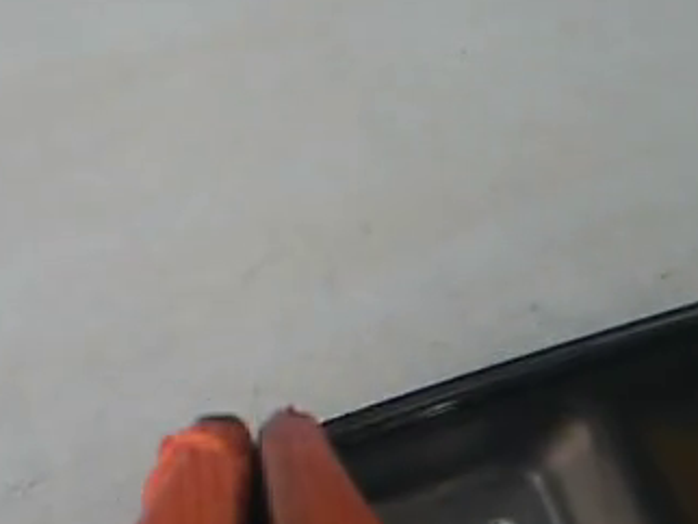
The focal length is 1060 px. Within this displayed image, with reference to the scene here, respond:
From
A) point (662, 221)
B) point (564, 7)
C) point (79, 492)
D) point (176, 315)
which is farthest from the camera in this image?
point (564, 7)

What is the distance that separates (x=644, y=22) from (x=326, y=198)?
0.176m

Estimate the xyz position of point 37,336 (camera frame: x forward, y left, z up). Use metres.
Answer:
(0.405, 0.120, -0.029)

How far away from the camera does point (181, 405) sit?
400mm

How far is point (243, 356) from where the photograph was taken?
16.23 inches

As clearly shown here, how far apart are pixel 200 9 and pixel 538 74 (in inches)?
6.10

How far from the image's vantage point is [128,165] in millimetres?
442

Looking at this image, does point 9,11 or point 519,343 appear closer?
point 519,343

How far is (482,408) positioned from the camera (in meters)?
0.351

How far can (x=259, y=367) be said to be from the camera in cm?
41.1

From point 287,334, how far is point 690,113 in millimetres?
206

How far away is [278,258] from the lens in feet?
1.415

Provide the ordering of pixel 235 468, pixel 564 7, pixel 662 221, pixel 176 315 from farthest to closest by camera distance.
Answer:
pixel 564 7
pixel 662 221
pixel 176 315
pixel 235 468

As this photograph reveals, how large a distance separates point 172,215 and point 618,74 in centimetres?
21.0

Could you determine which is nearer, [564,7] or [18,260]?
[18,260]

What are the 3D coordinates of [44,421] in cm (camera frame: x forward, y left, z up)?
(39.1, 11.3, -5.9)

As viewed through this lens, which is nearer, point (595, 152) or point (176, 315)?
point (176, 315)

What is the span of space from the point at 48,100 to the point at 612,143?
0.801 feet

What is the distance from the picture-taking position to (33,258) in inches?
16.48

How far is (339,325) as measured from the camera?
42.2 cm

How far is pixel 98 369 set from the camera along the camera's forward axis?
0.402 meters

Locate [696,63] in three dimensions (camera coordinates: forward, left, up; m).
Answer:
(0.495, -0.154, 0.089)

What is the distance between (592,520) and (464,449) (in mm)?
49
